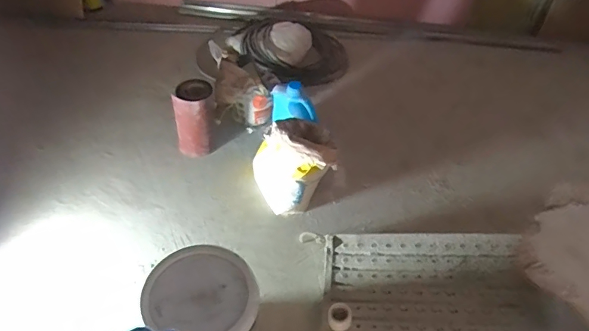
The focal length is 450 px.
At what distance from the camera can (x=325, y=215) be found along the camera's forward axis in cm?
173.6

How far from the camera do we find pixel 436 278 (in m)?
1.485

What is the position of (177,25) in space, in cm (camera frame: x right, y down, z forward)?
(-65.5, -78.5, 252.1)

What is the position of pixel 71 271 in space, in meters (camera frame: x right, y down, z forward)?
(-0.805, 0.382, 1.629)

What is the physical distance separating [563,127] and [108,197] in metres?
2.201

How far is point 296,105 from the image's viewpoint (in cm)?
190.4

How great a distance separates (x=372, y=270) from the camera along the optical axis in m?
1.528

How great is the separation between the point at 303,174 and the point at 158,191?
0.593 metres

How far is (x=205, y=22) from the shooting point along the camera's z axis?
259.2 cm

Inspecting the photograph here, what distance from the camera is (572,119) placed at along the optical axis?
7.721ft

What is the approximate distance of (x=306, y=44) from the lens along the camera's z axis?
2.581 m

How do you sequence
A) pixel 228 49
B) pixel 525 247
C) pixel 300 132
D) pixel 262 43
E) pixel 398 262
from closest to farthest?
pixel 525 247 < pixel 398 262 < pixel 300 132 < pixel 228 49 < pixel 262 43

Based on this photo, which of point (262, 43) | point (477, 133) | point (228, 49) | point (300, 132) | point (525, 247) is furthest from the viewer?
point (262, 43)

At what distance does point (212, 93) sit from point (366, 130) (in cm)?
83.9

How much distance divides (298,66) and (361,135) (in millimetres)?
563

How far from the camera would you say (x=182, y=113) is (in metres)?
1.795

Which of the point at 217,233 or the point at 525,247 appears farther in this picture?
the point at 217,233

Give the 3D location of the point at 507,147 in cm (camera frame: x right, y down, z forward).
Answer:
(105.1, -9.0, 222.2)

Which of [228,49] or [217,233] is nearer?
[217,233]

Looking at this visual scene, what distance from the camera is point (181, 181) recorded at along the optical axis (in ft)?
5.978

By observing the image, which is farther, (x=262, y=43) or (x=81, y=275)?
(x=262, y=43)

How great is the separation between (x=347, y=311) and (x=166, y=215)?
0.809m

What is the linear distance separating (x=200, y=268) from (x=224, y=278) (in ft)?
0.239
